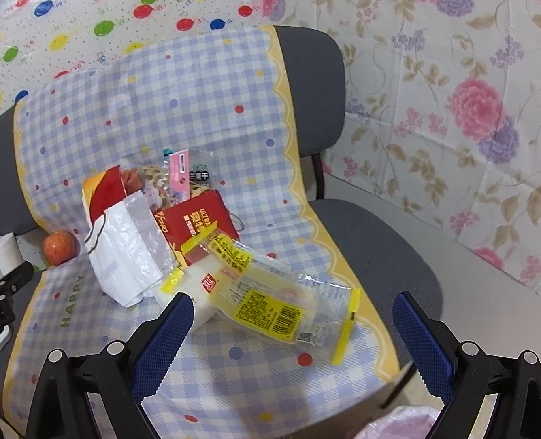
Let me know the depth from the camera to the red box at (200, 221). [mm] 327
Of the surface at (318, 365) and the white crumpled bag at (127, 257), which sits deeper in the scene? white crumpled bag at (127, 257)
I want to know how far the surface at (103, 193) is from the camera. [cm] 28.3
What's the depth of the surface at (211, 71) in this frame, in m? 0.378
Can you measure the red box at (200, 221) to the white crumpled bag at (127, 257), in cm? 11.1
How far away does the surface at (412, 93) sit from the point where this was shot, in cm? 38.3
